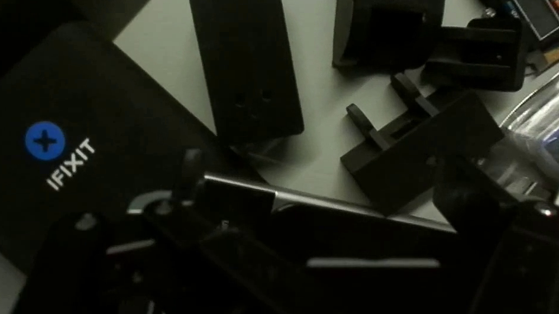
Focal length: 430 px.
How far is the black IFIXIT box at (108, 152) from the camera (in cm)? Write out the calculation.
Physical size ≈ 12.8 cm
Opposite edges: (11, 261), (164, 90)
Size in the image = √((164 − 11)² + (261 − 90)²) = 229 px
Distance from the camera = focal length × physical size / size in the image = 430 × 12.8 / 229 = 24.0 cm
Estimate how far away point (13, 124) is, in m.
0.231
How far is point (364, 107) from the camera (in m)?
0.261
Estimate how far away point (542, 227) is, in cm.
10.6
